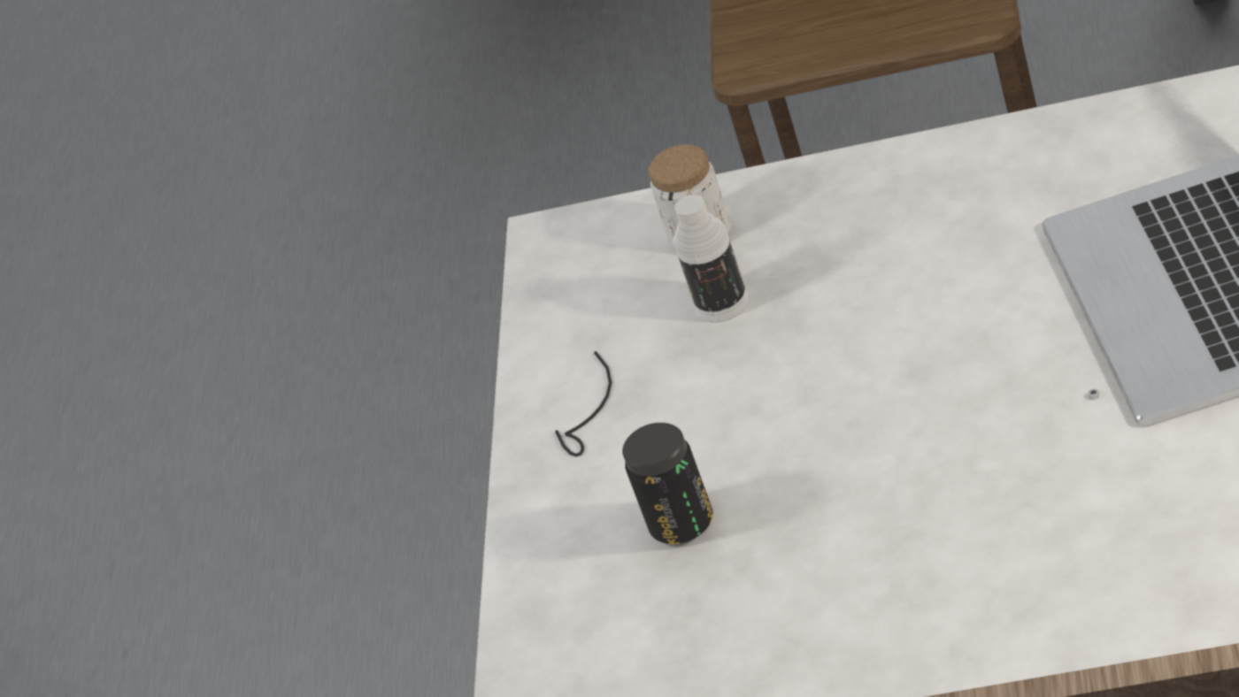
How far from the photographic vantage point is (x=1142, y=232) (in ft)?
9.061

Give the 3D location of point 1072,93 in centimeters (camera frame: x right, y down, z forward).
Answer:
(72.1, -40.7, 449.6)

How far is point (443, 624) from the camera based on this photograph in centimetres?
399.4

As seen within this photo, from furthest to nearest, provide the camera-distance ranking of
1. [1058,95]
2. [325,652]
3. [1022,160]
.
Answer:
[1058,95], [325,652], [1022,160]

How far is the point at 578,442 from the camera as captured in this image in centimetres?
277.4

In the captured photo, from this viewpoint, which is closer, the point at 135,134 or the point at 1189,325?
the point at 1189,325

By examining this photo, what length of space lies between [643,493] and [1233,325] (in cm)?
57.2

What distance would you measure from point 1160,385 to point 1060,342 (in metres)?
0.129

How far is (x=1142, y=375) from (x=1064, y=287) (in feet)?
0.552

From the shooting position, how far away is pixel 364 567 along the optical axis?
13.543 ft

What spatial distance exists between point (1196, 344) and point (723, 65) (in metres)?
1.491

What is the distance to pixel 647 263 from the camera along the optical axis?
2956 millimetres

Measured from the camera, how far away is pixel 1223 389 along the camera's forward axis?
2.573 metres

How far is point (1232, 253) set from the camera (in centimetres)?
270.4

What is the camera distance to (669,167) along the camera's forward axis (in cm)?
290.2

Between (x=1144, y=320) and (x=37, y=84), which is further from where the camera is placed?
(x=37, y=84)

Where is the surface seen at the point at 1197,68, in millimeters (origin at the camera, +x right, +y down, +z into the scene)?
(913, -442, 4456)
